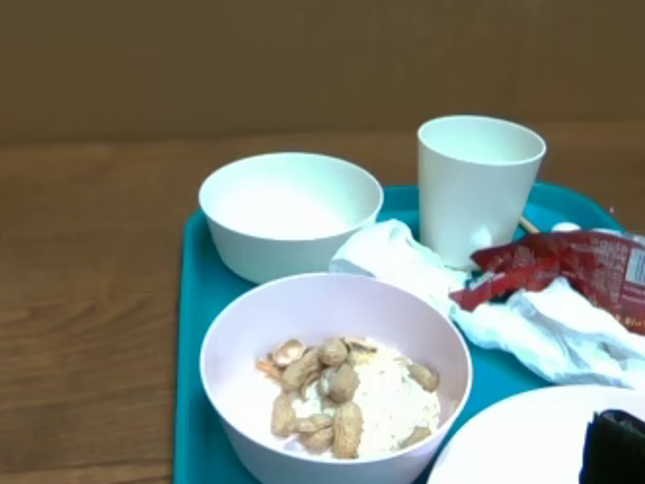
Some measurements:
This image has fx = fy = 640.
the cup seen at (488, 198)_width ... 6.3 cm
